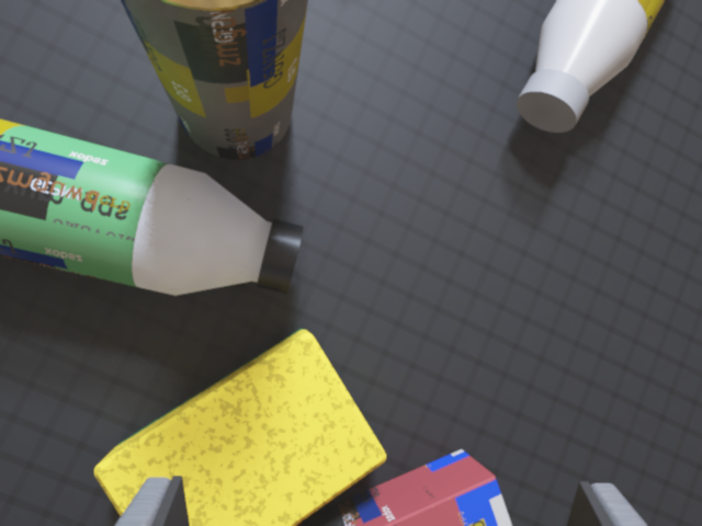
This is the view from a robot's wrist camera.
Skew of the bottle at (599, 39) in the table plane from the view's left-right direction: 58°
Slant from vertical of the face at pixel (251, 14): 0°
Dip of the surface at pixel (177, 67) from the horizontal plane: 90°
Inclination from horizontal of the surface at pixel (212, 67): 90°
